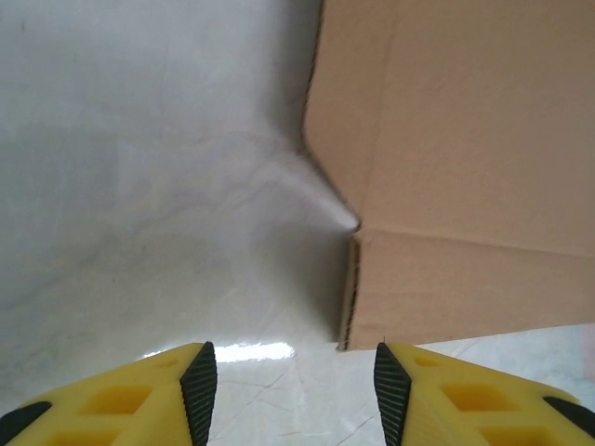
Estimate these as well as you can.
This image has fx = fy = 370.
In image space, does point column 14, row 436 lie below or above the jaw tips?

Point column 14, row 436 appears below the jaw tips in the frame.

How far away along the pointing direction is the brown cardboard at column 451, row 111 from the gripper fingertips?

Close to 10.5 cm.

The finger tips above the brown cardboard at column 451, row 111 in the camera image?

No.

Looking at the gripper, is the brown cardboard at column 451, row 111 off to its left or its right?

Should be right.

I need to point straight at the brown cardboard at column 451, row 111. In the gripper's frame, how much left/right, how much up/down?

It's 7.3 cm right and 4.6 cm up in the gripper's frame.

